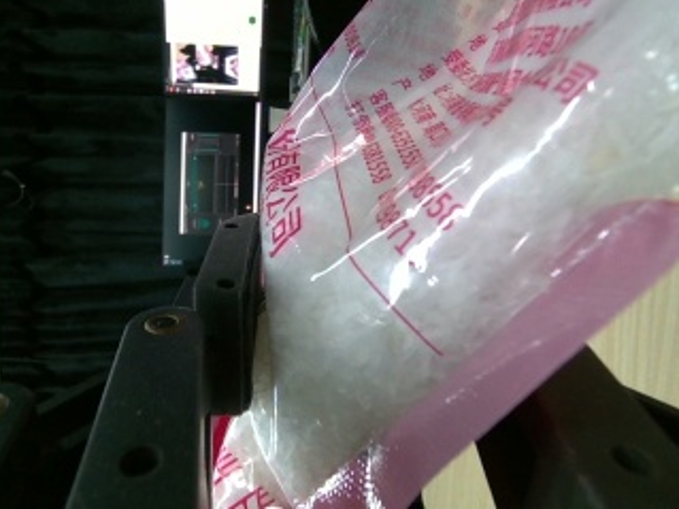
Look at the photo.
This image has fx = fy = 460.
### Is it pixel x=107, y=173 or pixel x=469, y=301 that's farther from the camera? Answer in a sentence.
Pixel x=107, y=173 is more distant.

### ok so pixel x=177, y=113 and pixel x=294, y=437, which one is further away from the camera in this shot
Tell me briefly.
Probably pixel x=177, y=113.

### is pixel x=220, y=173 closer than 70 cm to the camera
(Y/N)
N.

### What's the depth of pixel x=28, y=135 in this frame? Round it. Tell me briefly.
169 cm from the camera.

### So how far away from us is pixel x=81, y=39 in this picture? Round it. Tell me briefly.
164 cm, roughly.

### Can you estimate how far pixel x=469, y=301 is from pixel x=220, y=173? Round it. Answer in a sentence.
My estimate is 156 cm.

